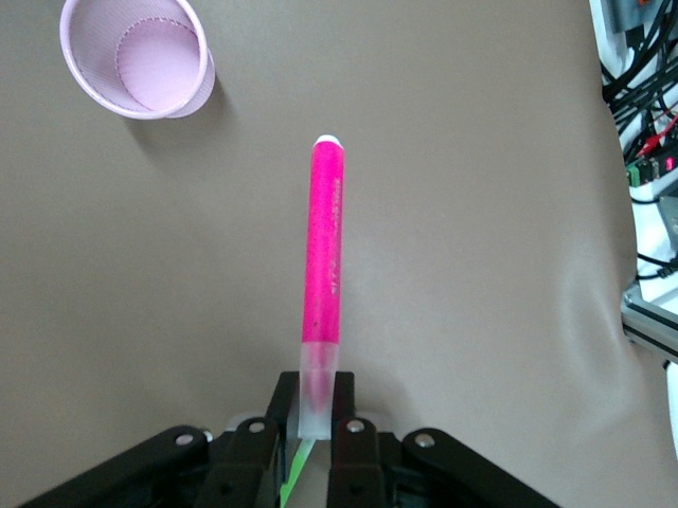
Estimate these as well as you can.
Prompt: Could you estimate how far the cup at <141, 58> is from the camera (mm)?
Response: About 346 millimeters from the camera.

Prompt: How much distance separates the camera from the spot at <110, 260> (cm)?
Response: It's about 39.8 centimeters away.

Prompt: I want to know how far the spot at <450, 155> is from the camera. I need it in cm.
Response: That's 43.2 centimeters.

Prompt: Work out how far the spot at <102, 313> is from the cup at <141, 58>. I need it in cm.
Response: The distance is about 24.6 centimeters.

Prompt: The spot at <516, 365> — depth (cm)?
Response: The depth is 53.3 centimeters.

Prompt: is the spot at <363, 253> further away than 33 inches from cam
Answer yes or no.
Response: No

